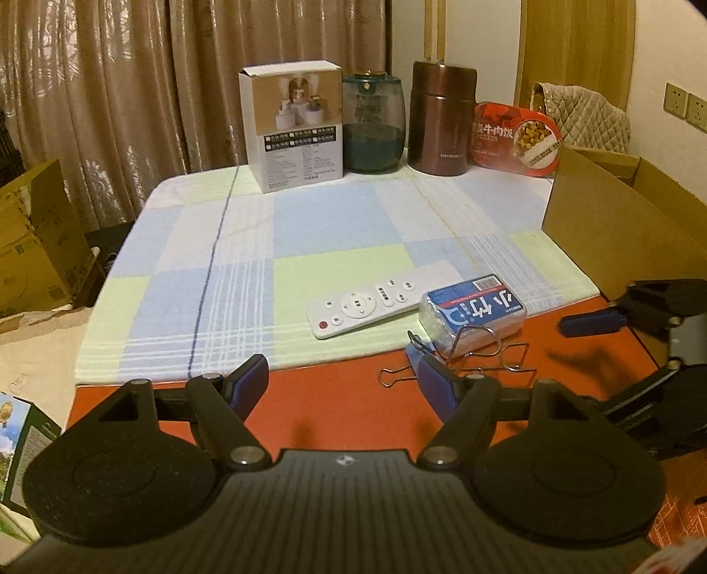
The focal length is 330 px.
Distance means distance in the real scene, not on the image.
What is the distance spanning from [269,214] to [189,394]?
367 mm

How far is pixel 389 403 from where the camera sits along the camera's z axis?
0.741ft

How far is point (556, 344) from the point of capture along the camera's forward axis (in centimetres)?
25.7

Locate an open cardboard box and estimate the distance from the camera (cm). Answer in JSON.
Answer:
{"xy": [619, 230], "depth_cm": 25.9}

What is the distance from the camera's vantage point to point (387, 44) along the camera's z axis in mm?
1107

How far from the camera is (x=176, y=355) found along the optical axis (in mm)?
254

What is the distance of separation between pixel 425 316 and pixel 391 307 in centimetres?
3.0

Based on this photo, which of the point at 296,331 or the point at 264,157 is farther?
the point at 264,157

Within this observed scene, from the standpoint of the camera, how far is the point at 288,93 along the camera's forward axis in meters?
0.393

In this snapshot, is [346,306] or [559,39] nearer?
[346,306]

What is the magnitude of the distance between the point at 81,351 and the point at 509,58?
912mm

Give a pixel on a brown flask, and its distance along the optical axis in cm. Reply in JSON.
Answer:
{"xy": [442, 117], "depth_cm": 46.7}

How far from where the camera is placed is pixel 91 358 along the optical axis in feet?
0.792

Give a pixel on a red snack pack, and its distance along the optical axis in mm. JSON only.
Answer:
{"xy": [515, 139], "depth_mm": 521}

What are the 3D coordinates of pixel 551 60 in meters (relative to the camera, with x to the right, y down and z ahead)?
(0.476, -0.506, 0.520)

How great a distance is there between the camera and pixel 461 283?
276 mm

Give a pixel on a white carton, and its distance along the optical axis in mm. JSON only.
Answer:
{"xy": [293, 128], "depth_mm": 429}

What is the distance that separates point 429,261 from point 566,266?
7.16 inches

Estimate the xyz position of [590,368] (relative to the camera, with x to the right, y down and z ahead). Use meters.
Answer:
(0.224, 0.081, 0.231)

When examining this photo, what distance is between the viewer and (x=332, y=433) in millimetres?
209

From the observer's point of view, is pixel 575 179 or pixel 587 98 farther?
pixel 587 98

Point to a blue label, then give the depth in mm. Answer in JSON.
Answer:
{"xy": [474, 315], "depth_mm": 248}

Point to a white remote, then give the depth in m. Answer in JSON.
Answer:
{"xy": [382, 299], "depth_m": 0.285}
